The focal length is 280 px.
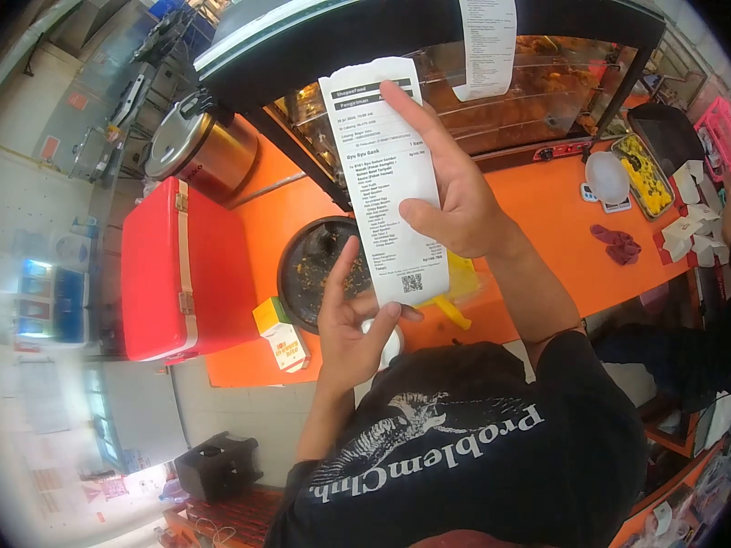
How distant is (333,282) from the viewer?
0.962 feet

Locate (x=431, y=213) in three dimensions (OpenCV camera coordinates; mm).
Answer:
(52, -48, 213)

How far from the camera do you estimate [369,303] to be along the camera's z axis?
31.7 centimetres

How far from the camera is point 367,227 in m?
0.258

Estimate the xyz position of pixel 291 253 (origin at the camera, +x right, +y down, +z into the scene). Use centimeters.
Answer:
(-23.2, -6.4, 86.3)

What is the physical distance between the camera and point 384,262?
276 millimetres

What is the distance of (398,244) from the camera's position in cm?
26.7

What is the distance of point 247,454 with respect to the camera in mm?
1592

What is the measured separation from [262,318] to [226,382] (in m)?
0.341

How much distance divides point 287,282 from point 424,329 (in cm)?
43.3

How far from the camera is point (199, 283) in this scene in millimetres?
645

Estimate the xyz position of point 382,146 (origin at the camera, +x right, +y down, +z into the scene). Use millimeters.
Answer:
(15, -108, 220)

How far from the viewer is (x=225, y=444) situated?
159.7 cm

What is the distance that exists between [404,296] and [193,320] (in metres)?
0.543

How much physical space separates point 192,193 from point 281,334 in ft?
1.845

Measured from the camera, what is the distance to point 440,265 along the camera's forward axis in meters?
0.278
